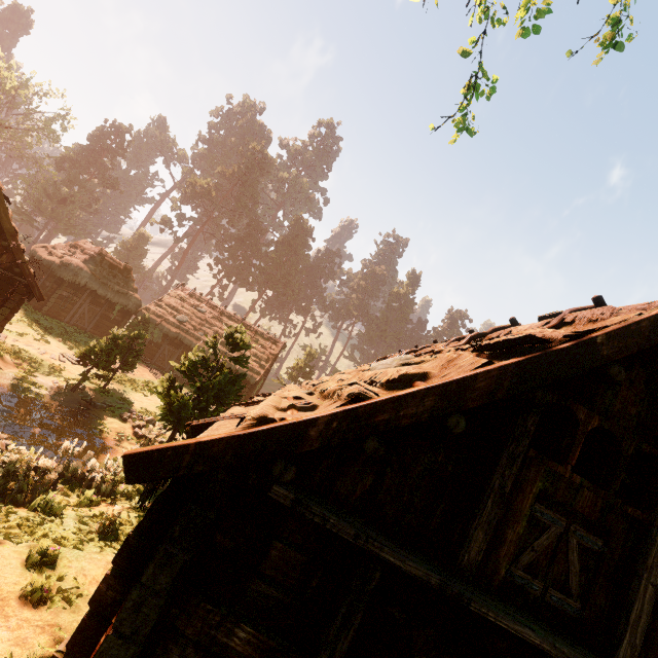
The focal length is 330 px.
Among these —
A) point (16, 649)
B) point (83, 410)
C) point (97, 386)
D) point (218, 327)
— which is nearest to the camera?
point (16, 649)

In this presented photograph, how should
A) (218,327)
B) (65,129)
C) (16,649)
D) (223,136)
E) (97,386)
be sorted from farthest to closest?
(223,136)
(65,129)
(218,327)
(97,386)
(16,649)

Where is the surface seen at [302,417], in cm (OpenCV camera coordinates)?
(-26, 88, 325)

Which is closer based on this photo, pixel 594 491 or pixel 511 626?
pixel 511 626

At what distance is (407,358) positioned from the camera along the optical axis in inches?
234

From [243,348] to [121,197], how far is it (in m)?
86.3

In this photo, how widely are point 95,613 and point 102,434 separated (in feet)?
46.0

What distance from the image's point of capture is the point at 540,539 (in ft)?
12.8

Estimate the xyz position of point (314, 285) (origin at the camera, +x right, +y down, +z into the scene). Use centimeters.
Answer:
(-308, -903, 6800)

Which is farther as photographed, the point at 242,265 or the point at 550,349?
the point at 242,265

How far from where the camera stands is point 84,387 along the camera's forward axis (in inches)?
664

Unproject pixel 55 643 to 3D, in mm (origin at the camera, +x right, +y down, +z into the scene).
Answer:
(-3780, 4333, 4539)

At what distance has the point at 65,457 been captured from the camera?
38.6ft

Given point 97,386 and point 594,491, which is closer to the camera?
point 594,491

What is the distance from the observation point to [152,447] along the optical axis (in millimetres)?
3051

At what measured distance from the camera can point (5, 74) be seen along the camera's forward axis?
143 feet

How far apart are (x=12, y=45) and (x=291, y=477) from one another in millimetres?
127308

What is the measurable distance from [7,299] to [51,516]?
12.1 metres

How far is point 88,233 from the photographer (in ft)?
208

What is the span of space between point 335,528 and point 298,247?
57962 mm

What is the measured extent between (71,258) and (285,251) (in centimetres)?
3740

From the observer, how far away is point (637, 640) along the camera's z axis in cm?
368

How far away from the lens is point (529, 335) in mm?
3857
